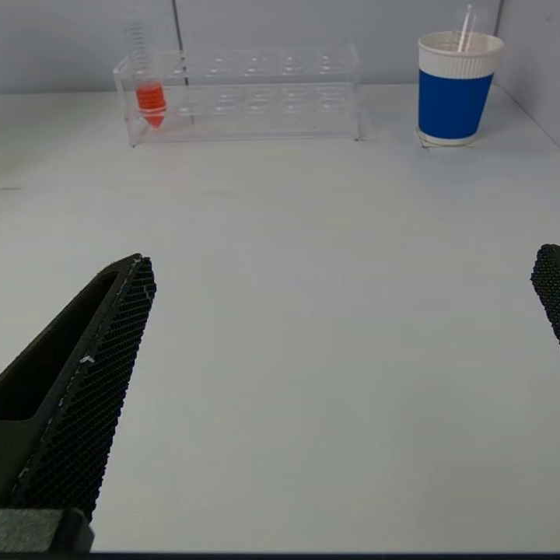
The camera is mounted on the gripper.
Could you tell me the width of the blue paper cup? Answer: 6.3 cm.
